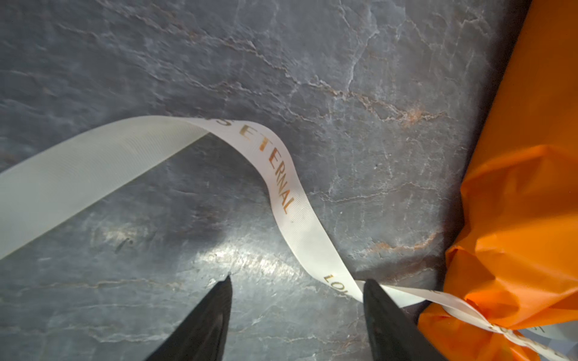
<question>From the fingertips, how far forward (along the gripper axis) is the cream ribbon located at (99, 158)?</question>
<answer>Approximately 0.022 m</answer>
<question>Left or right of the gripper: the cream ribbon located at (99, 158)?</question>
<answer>Left</answer>
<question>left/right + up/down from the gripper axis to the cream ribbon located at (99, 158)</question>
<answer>0.083 m left, 0.055 m up</answer>
